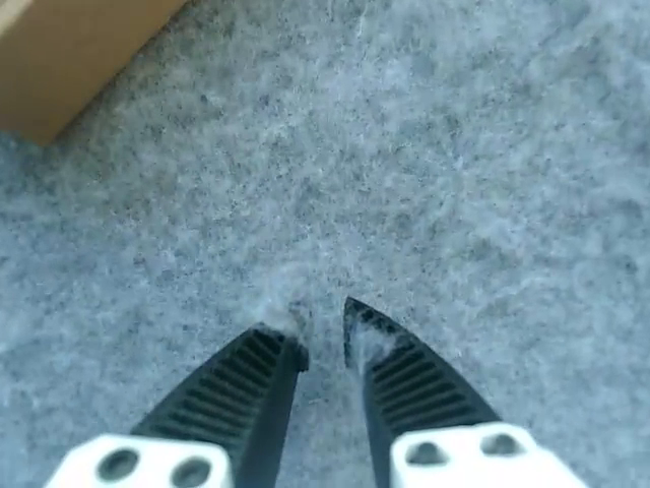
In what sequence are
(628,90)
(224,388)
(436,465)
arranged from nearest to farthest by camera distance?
(436,465)
(224,388)
(628,90)

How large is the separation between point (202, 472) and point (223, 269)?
0.071 metres

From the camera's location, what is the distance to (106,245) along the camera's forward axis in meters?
0.143

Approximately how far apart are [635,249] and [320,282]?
0.284 feet

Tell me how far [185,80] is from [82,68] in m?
0.029

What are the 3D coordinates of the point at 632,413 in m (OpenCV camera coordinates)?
(0.082, 0.046, 0.123)

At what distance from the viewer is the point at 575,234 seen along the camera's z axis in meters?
0.127

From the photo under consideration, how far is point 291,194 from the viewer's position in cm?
13.7

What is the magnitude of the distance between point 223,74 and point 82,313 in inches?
3.39

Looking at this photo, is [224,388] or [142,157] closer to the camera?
[224,388]

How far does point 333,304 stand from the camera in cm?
13.3

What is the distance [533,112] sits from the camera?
0.427ft

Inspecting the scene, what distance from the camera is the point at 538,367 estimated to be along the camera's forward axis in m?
0.126

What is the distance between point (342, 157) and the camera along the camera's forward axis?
136 mm

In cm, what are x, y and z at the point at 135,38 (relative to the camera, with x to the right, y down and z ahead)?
(-5.5, -6.0, 13.5)

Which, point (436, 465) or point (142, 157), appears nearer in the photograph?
point (436, 465)

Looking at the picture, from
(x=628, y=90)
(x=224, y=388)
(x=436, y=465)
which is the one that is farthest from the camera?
(x=628, y=90)

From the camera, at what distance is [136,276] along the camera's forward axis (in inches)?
5.58

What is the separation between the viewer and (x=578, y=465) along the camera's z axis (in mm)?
123

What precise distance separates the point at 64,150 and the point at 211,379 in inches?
3.81

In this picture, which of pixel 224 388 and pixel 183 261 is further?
pixel 183 261

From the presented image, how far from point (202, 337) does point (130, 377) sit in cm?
2.6

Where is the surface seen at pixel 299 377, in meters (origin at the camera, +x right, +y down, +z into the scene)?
(-0.007, 0.039, 0.134)
